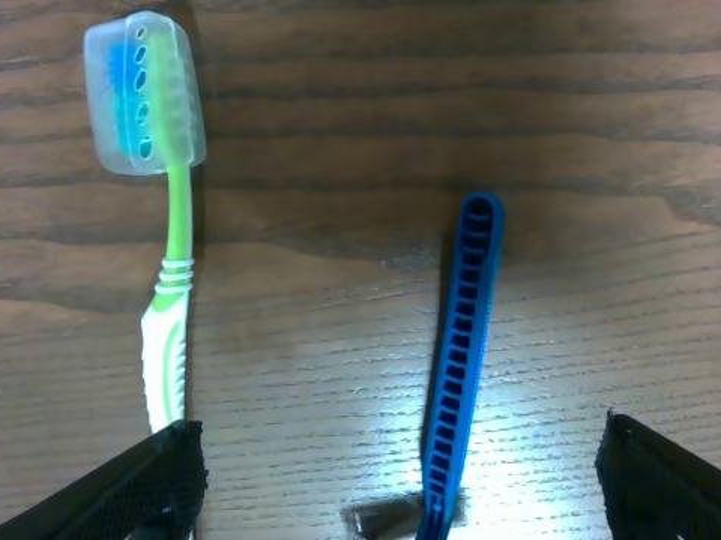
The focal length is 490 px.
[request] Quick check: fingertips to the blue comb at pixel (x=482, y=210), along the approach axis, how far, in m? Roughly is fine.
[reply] 0.05 meters
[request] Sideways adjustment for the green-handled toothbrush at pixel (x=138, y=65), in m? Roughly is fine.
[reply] Left 0.06 meters
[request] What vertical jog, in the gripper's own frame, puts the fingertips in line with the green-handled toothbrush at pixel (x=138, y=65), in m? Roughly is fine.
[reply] Up 0.07 meters
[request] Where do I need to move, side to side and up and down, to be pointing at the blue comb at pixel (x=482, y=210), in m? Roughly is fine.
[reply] Right 0.02 meters / up 0.03 meters
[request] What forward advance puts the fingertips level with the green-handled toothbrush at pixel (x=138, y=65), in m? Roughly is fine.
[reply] 0.05 meters
